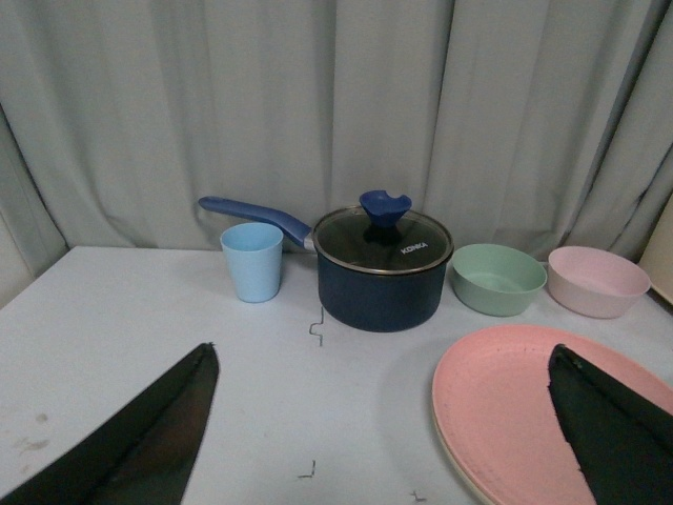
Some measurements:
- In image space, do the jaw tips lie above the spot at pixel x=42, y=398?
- Yes.
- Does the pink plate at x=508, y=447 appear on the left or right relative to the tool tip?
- Right.
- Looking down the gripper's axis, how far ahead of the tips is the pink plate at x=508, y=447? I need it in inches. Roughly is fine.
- Approx. 6 inches.
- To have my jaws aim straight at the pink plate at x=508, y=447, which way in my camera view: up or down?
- Down.
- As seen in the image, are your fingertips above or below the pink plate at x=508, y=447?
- Above.
